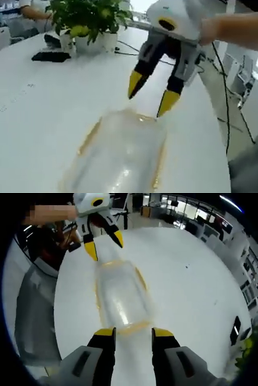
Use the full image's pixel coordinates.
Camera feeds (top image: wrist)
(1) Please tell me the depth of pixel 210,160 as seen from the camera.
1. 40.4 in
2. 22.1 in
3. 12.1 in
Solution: 3
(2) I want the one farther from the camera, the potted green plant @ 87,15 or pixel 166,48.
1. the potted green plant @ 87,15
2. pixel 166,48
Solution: 1
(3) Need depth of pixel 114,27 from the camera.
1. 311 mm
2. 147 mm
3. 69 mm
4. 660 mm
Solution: 4
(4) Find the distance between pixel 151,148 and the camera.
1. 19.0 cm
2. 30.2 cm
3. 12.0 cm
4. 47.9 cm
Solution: 2
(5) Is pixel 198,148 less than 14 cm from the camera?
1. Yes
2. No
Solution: 2
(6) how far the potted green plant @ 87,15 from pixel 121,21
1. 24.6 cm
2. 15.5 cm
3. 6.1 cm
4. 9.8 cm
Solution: 2
